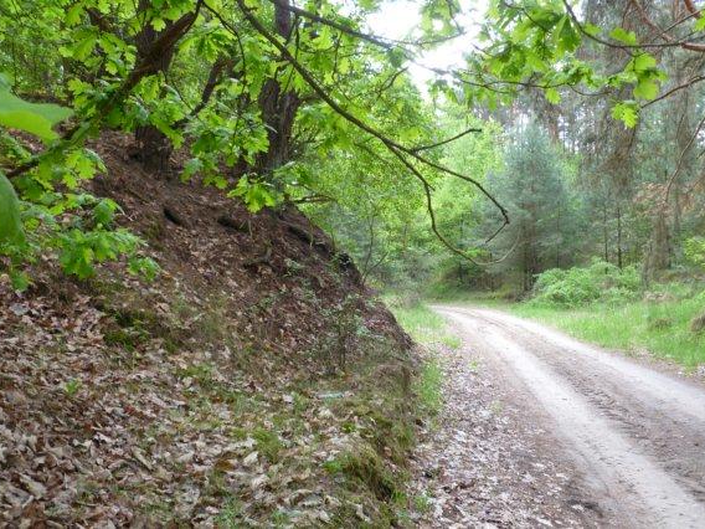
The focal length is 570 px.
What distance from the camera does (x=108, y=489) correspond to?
4.36 meters

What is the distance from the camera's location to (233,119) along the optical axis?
14.8 ft

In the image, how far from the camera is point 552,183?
33.3 metres

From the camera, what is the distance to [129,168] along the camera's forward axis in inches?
425

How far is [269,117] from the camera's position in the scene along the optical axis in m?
12.1

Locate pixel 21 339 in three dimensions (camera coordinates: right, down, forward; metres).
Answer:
(-3.49, 0.79, 6.04)

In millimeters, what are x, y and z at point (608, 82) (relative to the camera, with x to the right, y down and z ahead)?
(1606, -1138, 3544)

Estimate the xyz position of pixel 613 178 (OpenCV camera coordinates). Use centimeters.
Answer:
(557, -184, 1205)

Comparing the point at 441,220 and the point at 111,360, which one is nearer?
the point at 111,360

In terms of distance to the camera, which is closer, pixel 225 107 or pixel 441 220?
pixel 225 107

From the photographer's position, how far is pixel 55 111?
0.72 metres

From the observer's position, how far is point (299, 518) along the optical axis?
4422 millimetres

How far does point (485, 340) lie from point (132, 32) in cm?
1545

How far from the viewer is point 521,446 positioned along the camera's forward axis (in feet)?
26.7

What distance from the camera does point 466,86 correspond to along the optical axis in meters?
3.74

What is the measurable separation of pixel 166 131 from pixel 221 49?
767 millimetres

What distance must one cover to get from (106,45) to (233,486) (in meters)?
3.62

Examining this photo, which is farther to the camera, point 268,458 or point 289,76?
point 268,458

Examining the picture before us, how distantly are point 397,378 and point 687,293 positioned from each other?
13.9 metres

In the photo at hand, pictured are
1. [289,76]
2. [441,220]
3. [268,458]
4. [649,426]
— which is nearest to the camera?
[289,76]

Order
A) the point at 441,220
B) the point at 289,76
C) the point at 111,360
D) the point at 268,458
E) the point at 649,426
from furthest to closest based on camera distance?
1. the point at 441,220
2. the point at 649,426
3. the point at 111,360
4. the point at 268,458
5. the point at 289,76

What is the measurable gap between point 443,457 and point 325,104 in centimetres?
534

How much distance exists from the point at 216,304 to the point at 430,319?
14658 mm
